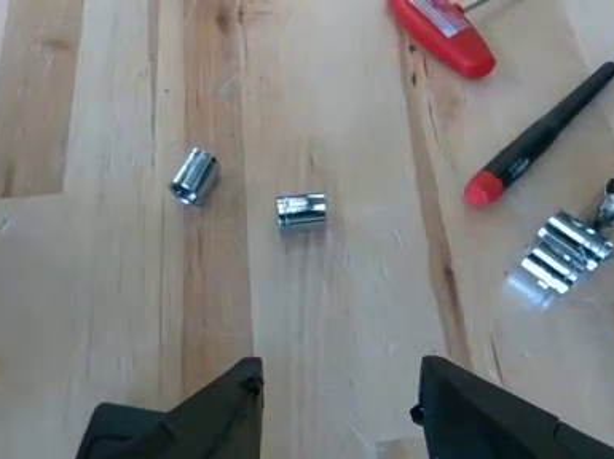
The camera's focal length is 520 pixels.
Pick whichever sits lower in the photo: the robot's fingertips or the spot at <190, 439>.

The spot at <190, 439>.

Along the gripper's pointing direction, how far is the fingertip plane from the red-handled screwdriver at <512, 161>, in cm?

13.4 centimetres.

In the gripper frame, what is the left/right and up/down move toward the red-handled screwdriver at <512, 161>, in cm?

Right 8.2 centimetres; up 3.2 centimetres.

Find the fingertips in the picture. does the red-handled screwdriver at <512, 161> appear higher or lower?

Higher.

